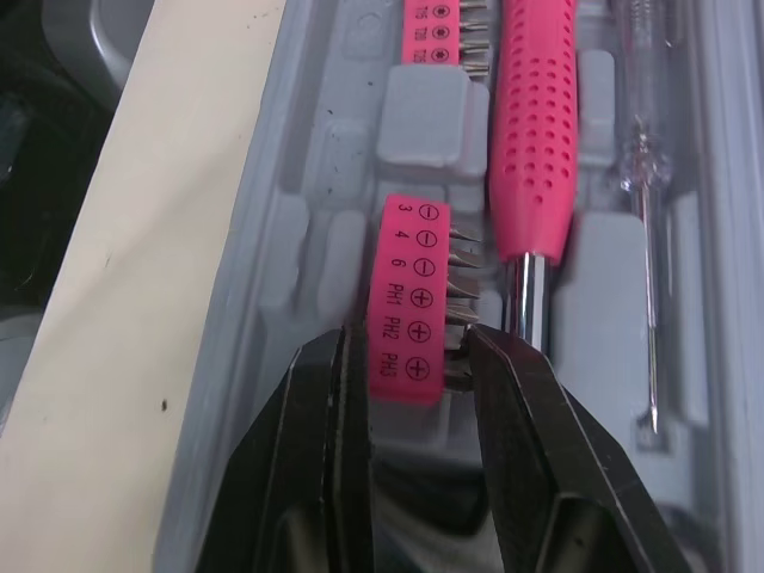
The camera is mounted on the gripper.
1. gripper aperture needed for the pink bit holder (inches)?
About 0.7 inches.
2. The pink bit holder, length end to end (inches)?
Around 1.9 inches long.
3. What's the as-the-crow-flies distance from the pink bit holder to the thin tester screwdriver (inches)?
Estimated: 2.8 inches.
